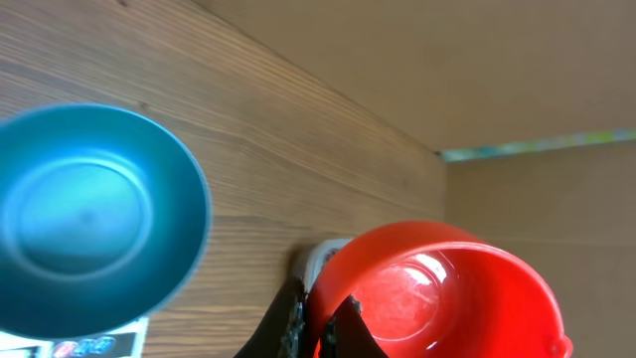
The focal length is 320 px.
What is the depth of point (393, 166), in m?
0.715
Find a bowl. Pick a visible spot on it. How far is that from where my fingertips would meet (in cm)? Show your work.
Where the fingertips would meet: at (316, 294), depth ≈ 9.5 cm
Bowl: at (106, 212), depth ≈ 29.0 cm
Forward = object depth − fingertip depth = 29.0 − 9.5 = 19.5 cm
Right of the fingertips ≈ -19.2 cm
Down from the fingertips ≈ -0.4 cm
Total distance = √(forward² + right² + down²) = √(19.5² + (-19.2)² + (-0.4)²) = 27.4 cm
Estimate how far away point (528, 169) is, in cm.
78.4
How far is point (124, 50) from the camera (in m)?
0.346
